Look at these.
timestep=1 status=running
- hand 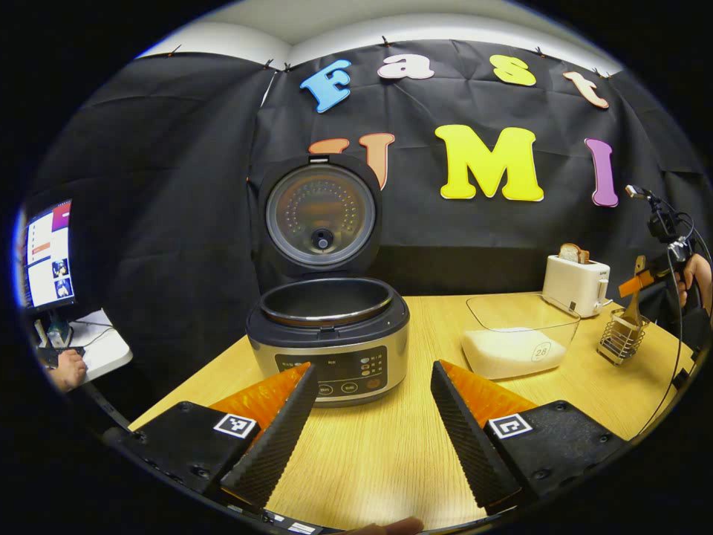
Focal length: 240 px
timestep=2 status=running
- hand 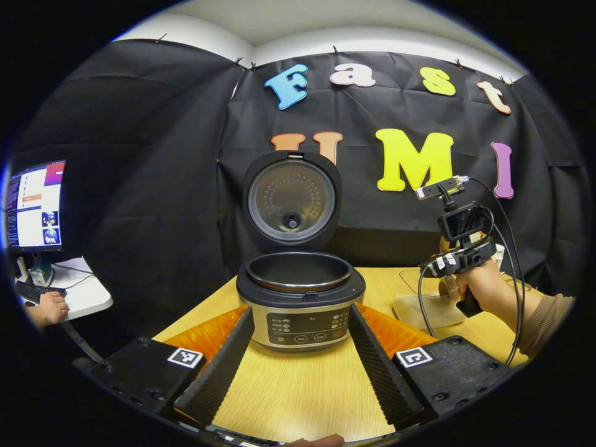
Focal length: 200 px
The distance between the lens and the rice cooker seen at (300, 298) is 23.4 cm.
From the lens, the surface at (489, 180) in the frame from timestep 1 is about 55.6 cm away.
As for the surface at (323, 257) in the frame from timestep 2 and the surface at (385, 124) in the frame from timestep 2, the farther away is the surface at (385, 124) in the frame from timestep 2.
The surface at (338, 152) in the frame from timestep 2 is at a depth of 70.8 cm.
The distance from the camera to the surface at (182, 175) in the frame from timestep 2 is 70.0 cm.
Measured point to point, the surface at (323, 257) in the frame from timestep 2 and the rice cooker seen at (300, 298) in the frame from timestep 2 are 16.2 cm apart.
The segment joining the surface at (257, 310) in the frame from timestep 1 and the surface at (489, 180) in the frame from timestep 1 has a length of 67.2 cm.
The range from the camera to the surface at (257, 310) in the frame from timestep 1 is 28.1 cm.
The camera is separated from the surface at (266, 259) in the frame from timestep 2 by 36.6 cm.
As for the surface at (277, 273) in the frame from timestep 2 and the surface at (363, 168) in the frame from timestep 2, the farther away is the surface at (363, 168) in the frame from timestep 2.
